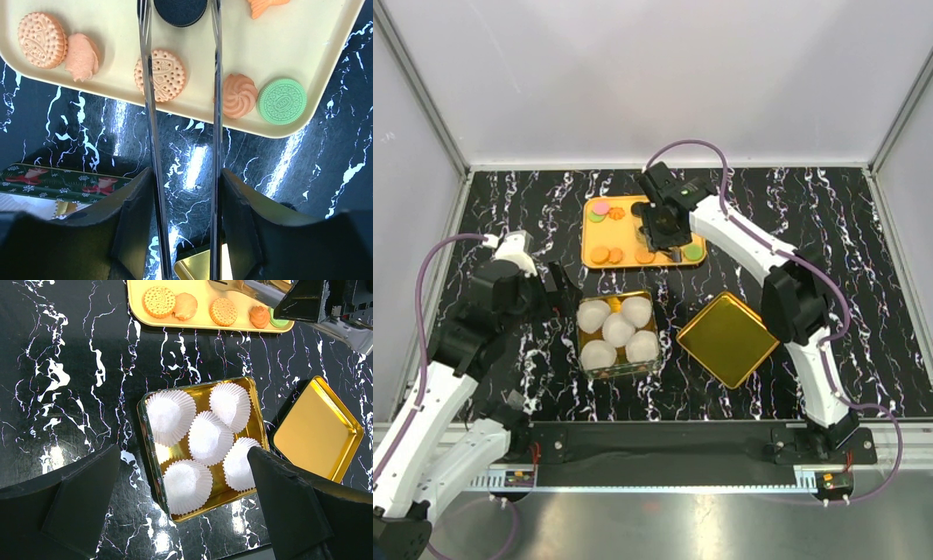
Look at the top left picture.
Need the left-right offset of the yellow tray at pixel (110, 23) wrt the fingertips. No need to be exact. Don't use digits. seven centimetres left
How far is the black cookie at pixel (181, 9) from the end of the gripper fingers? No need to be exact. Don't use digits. fourteen centimetres
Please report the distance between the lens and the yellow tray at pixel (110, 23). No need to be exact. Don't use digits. twenty-one centimetres
